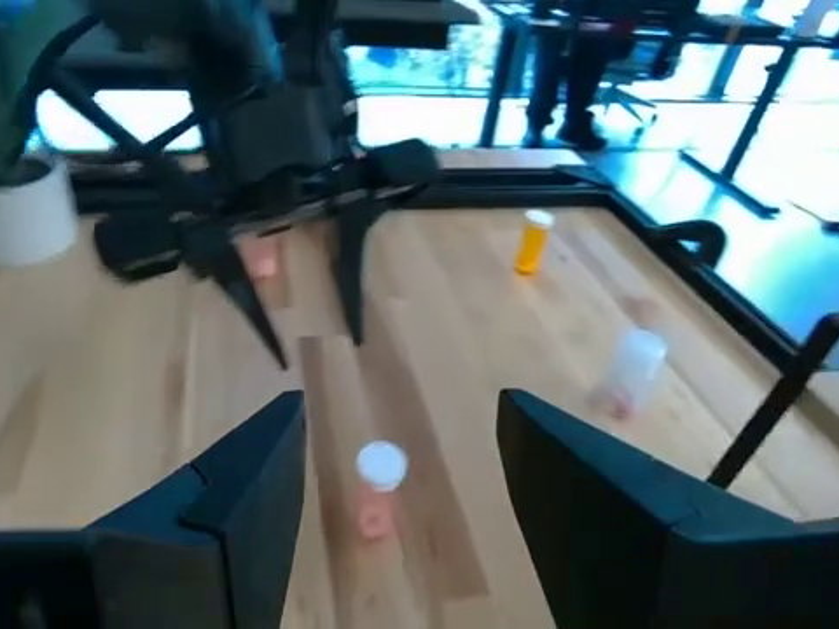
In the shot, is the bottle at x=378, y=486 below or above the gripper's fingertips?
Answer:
below
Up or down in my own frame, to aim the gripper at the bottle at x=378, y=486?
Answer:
down
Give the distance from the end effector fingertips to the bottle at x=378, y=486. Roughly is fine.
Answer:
20 centimeters
